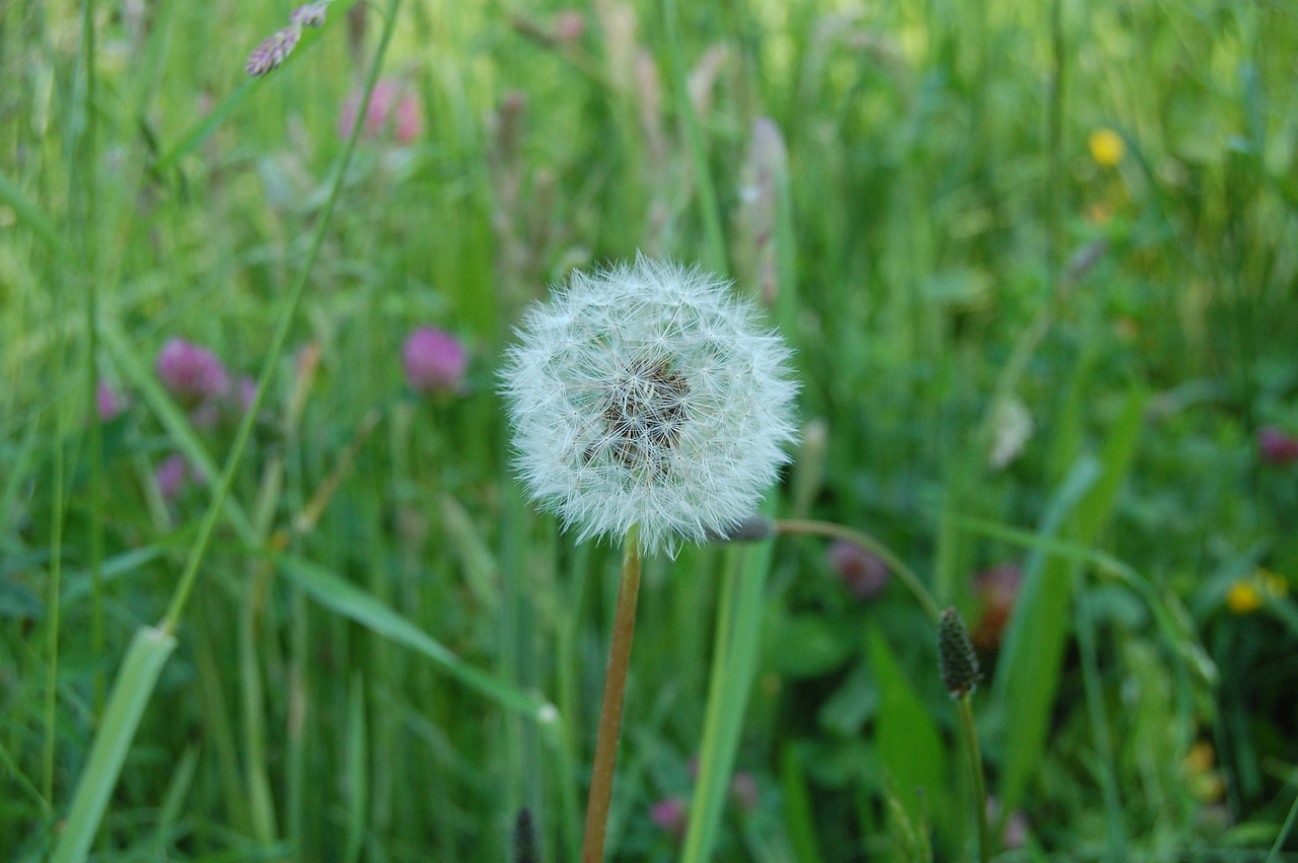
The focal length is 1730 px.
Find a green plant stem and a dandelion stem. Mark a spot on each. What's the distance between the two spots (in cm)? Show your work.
Green plant stem: at (872, 549), depth ≈ 31.1 cm
Dandelion stem: at (613, 705), depth ≈ 25.9 cm
Difference in the image plane ≈ 5.0 cm
Depth difference = 31.1 − 25.9 = 5.2 cm
Distance = √(difference in the image plane² + depth difference²) = √(5.0² + 5.2²) = 7.2 cm
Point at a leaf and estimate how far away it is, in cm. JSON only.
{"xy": [909, 740], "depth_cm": 39.6}
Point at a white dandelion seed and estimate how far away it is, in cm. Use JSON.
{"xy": [648, 405], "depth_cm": 27.5}
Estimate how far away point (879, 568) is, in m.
0.521
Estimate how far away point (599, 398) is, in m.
0.282
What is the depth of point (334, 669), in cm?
45.0
